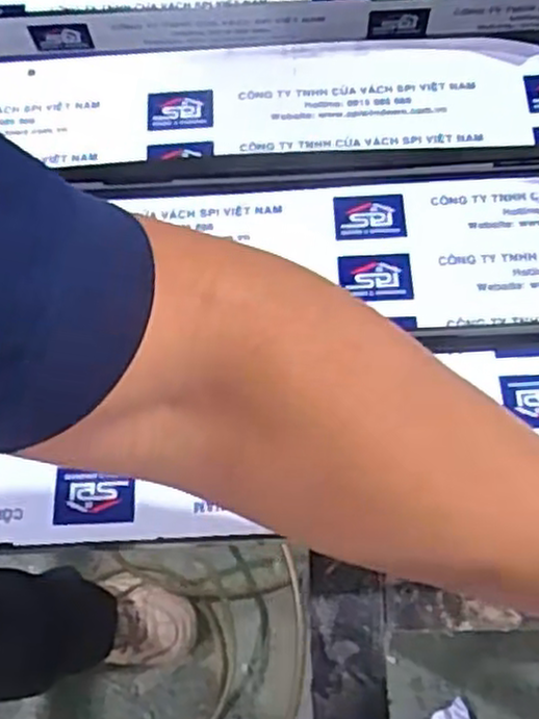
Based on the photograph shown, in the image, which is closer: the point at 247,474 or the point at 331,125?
the point at 247,474

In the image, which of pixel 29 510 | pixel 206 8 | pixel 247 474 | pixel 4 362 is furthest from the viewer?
pixel 206 8

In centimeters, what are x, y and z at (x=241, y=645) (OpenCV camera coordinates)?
(-4.3, 43.7, 126.3)

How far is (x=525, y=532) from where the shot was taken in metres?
0.285

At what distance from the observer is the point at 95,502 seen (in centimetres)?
42.9

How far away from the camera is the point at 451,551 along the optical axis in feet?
0.952

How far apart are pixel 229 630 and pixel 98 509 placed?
2.985 feet

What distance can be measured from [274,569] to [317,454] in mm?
1074

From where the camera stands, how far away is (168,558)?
4.273 ft

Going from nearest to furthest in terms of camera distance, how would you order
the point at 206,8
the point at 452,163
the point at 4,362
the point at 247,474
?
the point at 4,362
the point at 247,474
the point at 452,163
the point at 206,8

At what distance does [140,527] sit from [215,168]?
22.3 centimetres

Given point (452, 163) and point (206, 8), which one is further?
point (206, 8)

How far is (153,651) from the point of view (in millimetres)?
1214

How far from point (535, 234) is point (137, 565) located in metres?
1.010

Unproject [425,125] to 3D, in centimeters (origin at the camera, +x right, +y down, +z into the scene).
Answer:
(10.2, -15.3, 48.8)

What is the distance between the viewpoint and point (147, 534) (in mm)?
422

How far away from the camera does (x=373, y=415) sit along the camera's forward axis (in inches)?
10.56

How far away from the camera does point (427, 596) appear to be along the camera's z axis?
461 mm

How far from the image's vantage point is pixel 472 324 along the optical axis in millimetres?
449

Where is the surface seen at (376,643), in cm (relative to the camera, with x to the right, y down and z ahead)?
(6.0, 15.7, 45.7)

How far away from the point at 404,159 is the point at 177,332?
29.0 cm

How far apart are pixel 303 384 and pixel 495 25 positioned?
410 mm
